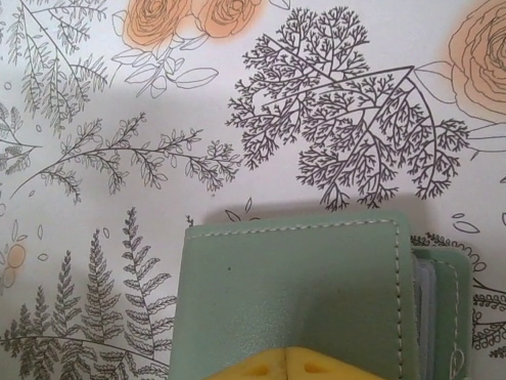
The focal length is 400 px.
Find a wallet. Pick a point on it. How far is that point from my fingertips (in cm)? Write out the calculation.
Where the fingertips would meet: at (287, 369), depth ≈ 9.3 cm
Wallet: at (338, 286), depth ≈ 10.0 cm
Ahead = object depth - fingertip depth = 10.0 - 9.3 = 0.7 cm
Right of the fingertips ≈ 1.3 cm
Down from the fingertips ≈ -1.8 cm
Total distance = √(ahead² + right² + down²) = √(0.7² + 1.3² + (-1.8)²) = 2.3 cm
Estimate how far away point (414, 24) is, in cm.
11.8
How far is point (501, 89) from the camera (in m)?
0.104
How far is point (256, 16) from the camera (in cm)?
14.7
